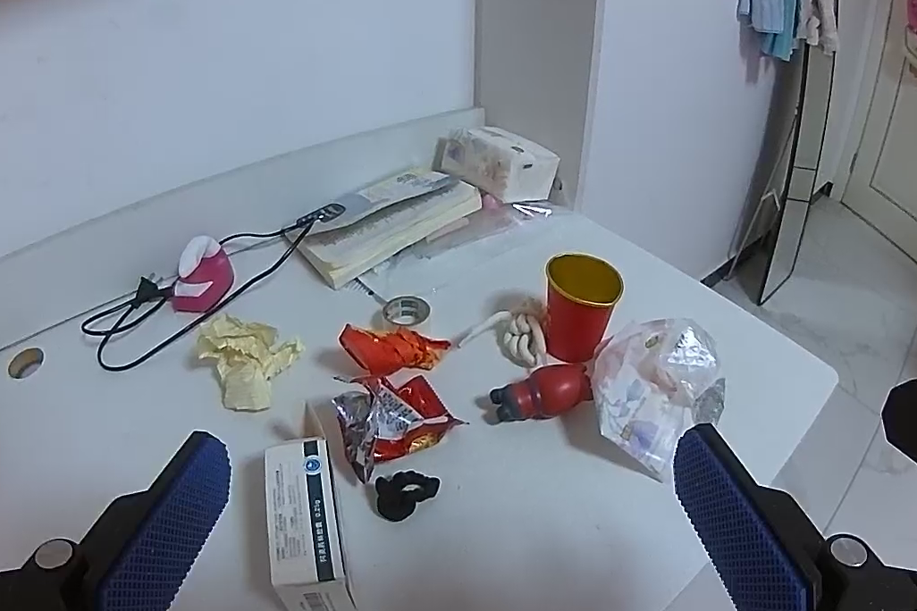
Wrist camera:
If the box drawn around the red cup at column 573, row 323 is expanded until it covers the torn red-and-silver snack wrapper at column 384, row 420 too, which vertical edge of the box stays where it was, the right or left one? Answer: right
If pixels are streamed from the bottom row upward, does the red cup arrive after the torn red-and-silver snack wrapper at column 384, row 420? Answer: yes
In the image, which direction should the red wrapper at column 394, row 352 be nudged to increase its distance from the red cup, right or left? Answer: left
